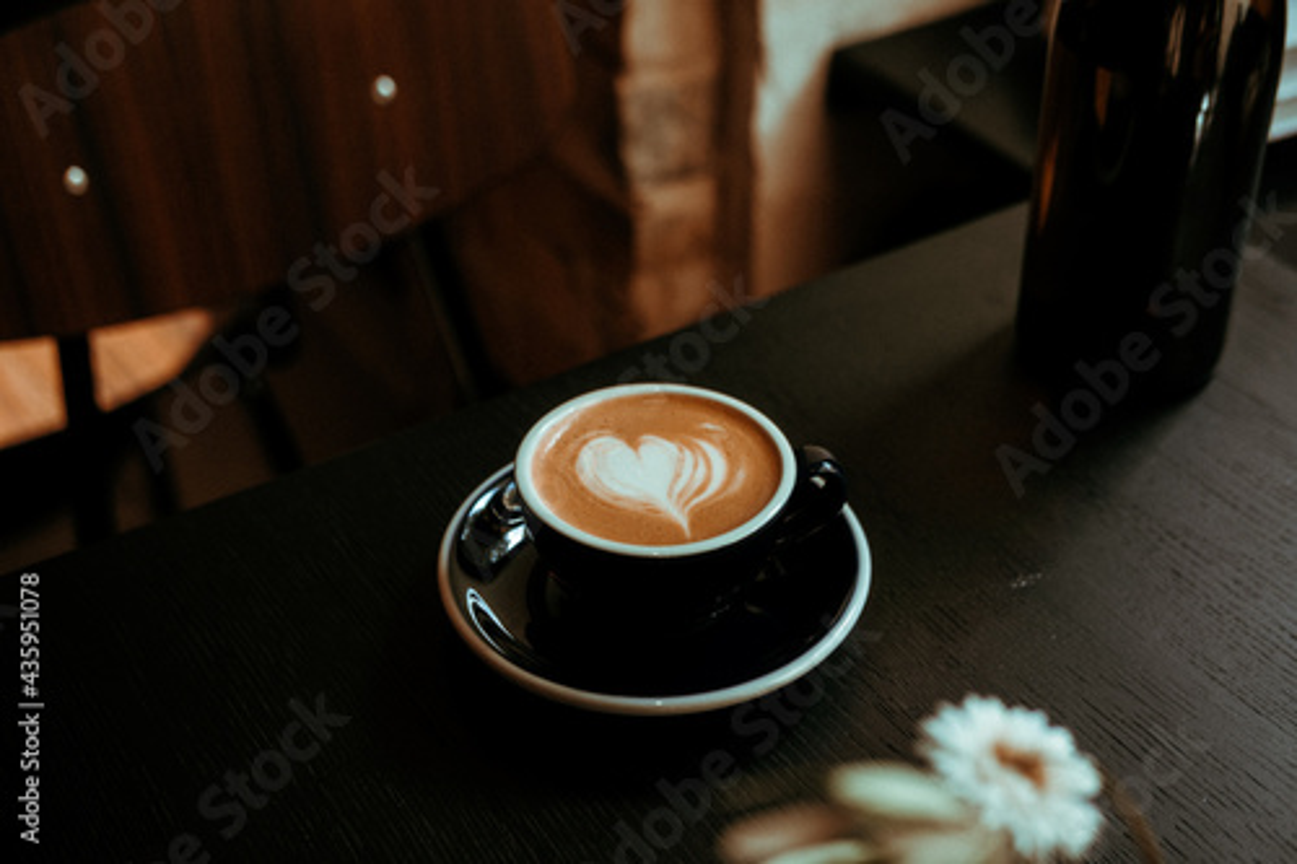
- sensor-to-black saucer seen at 662,660 distance: 0.671 m
- the black ceramic cup seen at 673,566 camera range: 0.651 m
- camera range to point 639,660: 0.671 m
- point 242,533 distance from lens: 0.749 m
- point 823,709 camera depth: 0.674 m
- point 512,738 camera distance: 0.663 m
